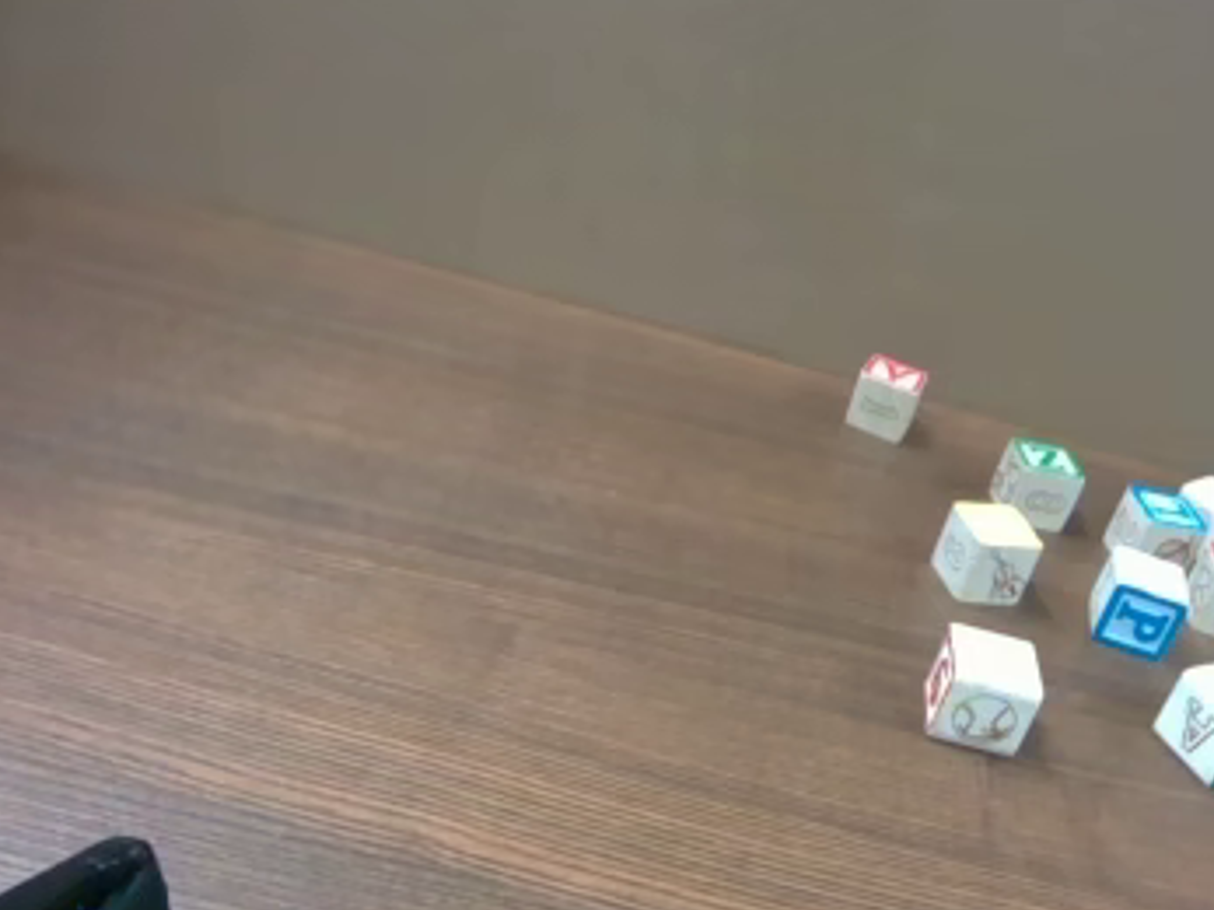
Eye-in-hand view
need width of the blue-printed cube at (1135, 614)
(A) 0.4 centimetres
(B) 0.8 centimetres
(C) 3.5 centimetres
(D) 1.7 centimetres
(C)

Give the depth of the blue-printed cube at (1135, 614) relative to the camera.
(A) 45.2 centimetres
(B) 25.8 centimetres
(A)

